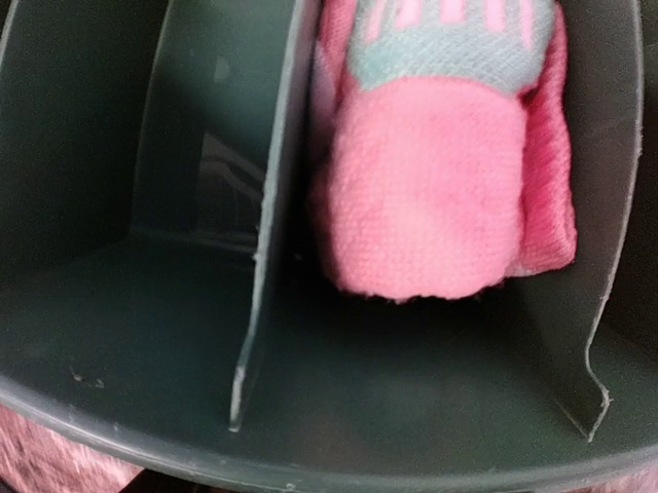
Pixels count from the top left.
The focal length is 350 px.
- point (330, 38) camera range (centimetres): 6
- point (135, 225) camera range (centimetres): 12
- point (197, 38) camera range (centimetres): 10
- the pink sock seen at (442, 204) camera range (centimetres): 5
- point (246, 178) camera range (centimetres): 11
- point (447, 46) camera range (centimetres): 5
